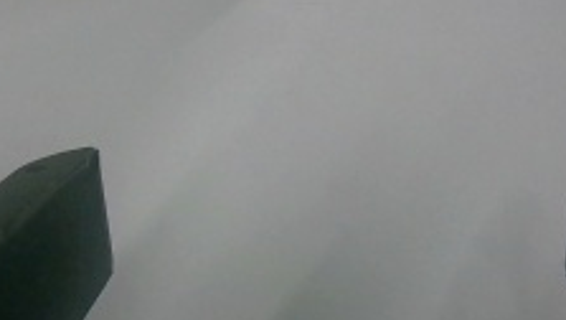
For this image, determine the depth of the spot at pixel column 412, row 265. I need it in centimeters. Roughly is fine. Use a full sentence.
From the lens, the spot at pixel column 412, row 265 is about 13 cm away.
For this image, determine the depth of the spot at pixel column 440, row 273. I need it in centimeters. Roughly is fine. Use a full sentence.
From the lens, the spot at pixel column 440, row 273 is about 13 cm away.
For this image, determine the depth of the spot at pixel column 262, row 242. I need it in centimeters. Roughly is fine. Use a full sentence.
From the lens, the spot at pixel column 262, row 242 is about 14 cm away.
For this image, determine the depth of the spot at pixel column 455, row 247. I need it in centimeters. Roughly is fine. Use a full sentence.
From the lens, the spot at pixel column 455, row 247 is about 13 cm away.
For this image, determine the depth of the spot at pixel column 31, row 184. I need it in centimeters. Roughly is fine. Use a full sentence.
From the lens, the spot at pixel column 31, row 184 is about 9 cm away.
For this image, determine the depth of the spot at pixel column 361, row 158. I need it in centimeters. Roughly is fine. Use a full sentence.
From the lens, the spot at pixel column 361, row 158 is about 15 cm away.
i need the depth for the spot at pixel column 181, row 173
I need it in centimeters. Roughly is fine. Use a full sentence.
From the viewpoint of this photo, the spot at pixel column 181, row 173 is 16 cm away.
